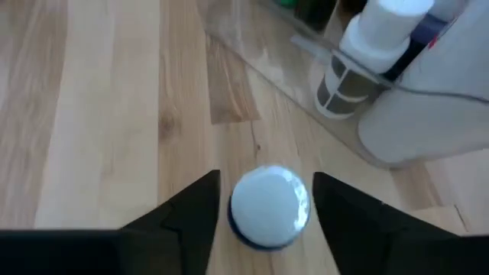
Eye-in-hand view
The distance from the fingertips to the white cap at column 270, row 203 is 27mm.
